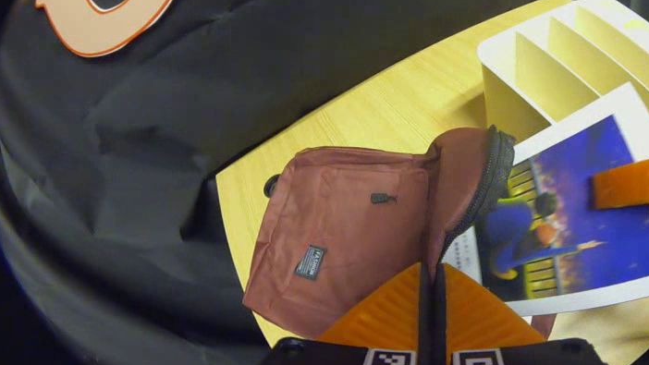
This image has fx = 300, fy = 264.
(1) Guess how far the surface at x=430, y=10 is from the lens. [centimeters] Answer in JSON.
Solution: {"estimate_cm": 48.0}
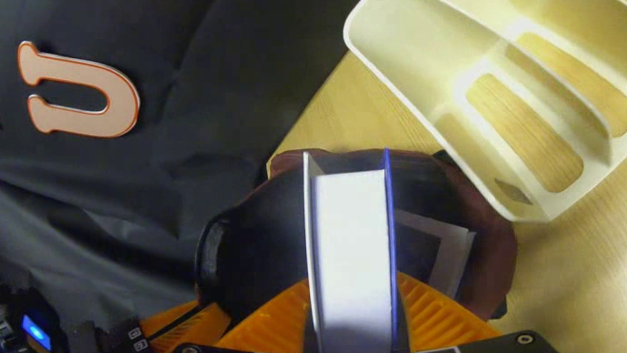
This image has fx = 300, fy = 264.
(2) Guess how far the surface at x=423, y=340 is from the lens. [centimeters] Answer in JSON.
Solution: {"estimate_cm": 7.9}
